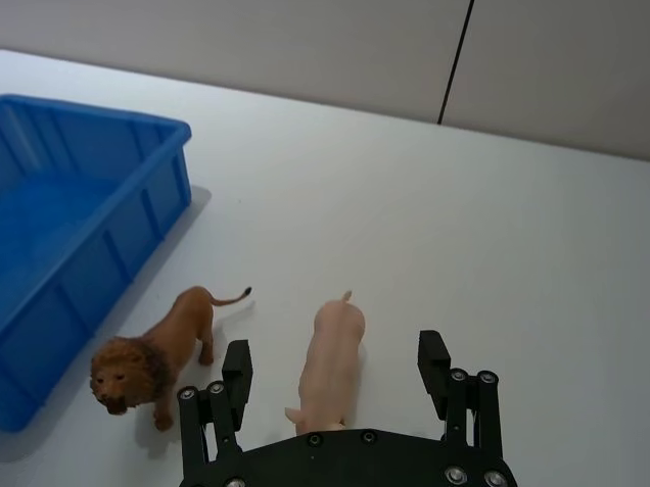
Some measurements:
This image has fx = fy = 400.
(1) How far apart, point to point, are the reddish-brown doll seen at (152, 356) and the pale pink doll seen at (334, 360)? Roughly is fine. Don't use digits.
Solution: Nine centimetres.
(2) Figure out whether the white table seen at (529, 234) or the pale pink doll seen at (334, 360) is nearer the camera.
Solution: The pale pink doll.
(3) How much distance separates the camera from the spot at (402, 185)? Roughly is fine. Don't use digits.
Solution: Forty centimetres.
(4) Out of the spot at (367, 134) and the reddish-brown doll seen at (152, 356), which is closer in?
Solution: The reddish-brown doll seen at (152, 356).
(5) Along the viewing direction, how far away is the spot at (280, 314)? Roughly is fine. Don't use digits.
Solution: Twenty-eight centimetres.
